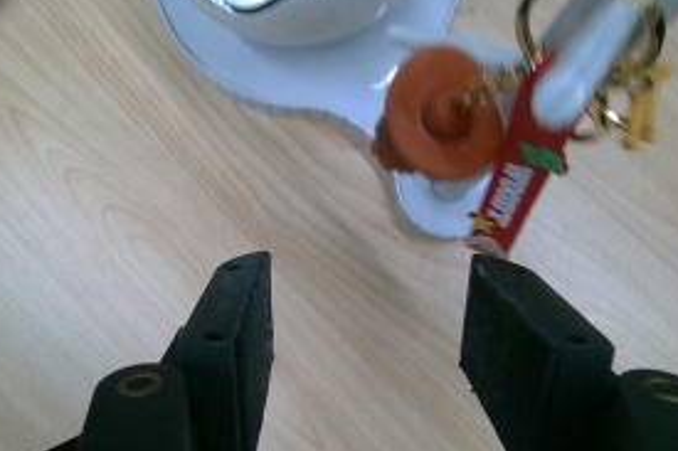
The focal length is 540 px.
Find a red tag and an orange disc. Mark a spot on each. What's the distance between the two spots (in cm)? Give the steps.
Red tag: pixel (531, 158), depth: about 15.1 cm
Orange disc: pixel (440, 131), depth: about 15.8 cm
Gap across the image: about 2.6 cm
Depth gap = 15.8 - 15.1 = 0.7 cm
Distance = sqrt(gap across the image^2 + depth gap^2) = sqrt(2.6^2 + 0.7^2) = 2.7 cm
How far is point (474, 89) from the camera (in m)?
0.156
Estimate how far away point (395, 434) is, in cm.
28.8
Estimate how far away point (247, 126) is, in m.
0.294
